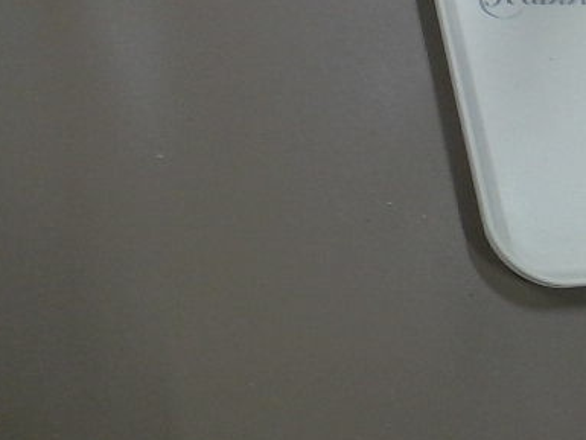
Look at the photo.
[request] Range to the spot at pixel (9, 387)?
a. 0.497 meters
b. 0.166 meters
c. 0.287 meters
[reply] c
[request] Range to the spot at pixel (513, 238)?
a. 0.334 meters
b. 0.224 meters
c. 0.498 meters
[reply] a
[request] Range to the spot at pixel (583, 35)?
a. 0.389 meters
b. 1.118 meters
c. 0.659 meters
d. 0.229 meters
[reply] a
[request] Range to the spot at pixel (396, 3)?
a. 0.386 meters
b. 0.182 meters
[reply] a
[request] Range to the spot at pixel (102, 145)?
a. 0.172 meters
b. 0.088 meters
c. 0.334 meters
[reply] c
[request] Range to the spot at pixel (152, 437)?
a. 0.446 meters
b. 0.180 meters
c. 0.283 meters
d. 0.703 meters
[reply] c
